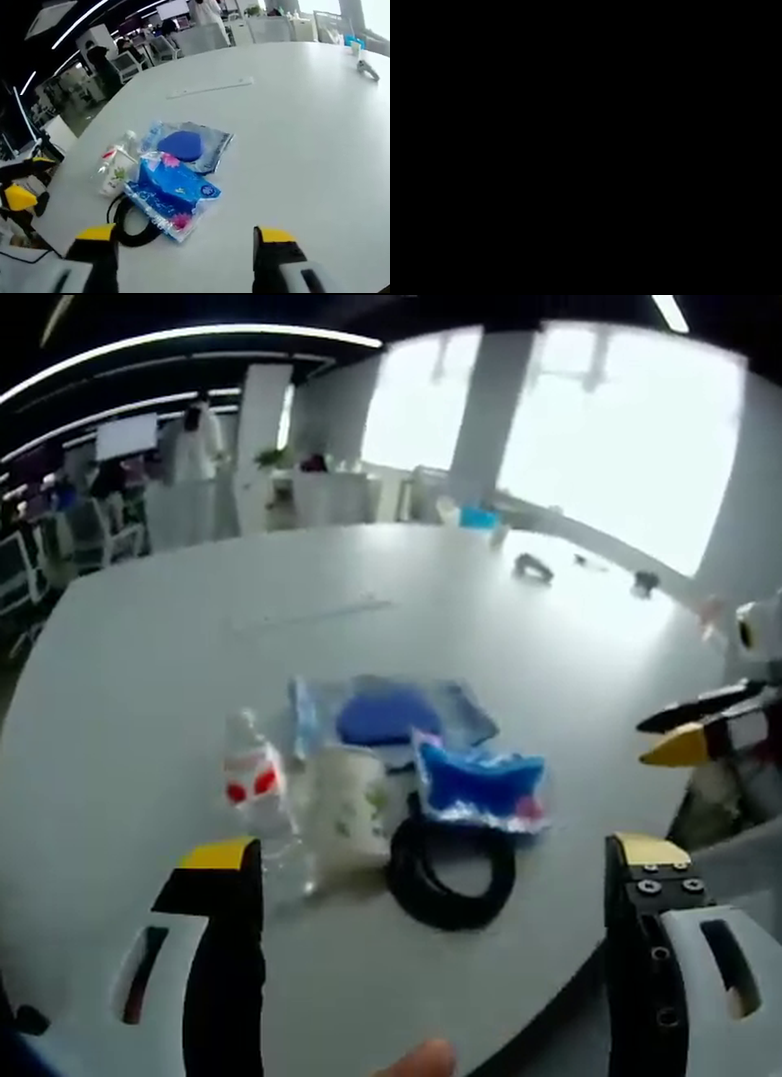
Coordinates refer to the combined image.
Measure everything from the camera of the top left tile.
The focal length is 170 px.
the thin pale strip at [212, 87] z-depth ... 0.54 m
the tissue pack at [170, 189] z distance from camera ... 0.24 m
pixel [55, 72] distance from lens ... 3.54 m
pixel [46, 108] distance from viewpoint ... 3.48 m
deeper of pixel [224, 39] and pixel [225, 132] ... Pixel [224, 39]
